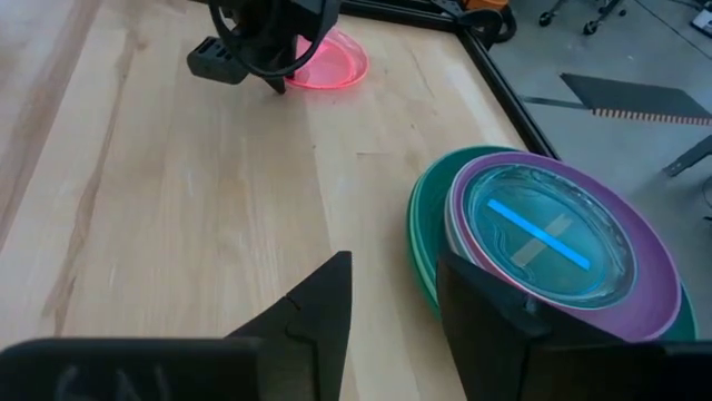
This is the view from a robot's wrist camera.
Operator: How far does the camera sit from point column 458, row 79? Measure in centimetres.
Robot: About 55.5 centimetres.
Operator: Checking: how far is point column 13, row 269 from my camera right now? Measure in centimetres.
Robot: About 24.1 centimetres.
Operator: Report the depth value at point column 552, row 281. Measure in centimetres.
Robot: About 29.3 centimetres.
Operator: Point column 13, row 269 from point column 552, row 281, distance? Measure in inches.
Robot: About 15.5 inches.
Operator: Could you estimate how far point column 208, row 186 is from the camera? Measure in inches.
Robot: About 12.7 inches.
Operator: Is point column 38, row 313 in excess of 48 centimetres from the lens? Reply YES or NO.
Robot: NO.
